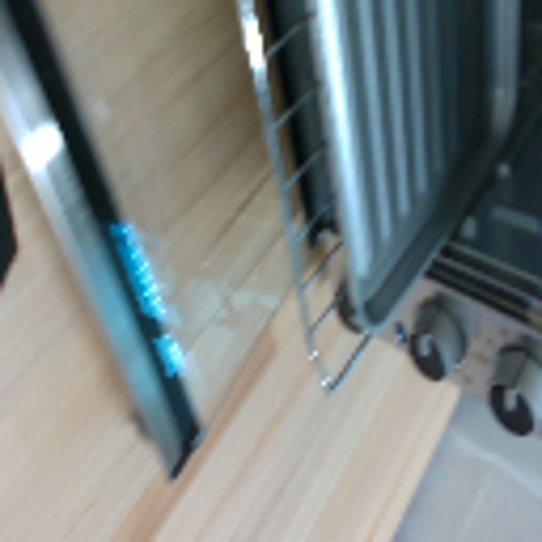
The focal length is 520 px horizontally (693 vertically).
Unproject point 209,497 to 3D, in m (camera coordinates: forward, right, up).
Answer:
(0.413, -0.049, -0.134)

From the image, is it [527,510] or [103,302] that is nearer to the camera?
[103,302]

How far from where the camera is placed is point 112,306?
0.871 feet

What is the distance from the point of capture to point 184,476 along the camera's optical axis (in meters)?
0.387

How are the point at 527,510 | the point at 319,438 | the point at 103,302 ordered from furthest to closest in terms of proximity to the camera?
the point at 527,510 → the point at 319,438 → the point at 103,302

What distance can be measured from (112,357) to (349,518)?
38.2 centimetres

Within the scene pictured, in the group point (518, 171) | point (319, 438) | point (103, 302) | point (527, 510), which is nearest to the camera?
point (103, 302)

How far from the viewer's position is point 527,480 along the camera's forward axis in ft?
2.485

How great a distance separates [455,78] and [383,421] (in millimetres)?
362

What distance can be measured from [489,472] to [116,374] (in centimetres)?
63.7

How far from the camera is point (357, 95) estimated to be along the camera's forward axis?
0.872 feet

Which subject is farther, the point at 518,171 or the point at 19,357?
the point at 518,171

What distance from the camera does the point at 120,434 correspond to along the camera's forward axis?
335 mm

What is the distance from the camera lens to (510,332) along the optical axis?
1.079 ft

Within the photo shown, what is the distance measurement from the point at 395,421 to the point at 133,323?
44.9cm

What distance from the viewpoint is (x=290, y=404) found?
0.470 m

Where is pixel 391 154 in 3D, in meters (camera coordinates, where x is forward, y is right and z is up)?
(0.301, 0.069, 0.049)

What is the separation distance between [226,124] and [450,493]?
59.9cm

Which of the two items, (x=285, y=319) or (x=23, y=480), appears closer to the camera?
(x=23, y=480)

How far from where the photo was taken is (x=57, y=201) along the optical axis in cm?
23.8

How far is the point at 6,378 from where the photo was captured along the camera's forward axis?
27.4 cm

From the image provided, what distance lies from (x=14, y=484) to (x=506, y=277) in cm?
30.2

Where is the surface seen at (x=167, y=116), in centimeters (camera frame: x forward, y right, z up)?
(31.2, -6.2, 6.8)
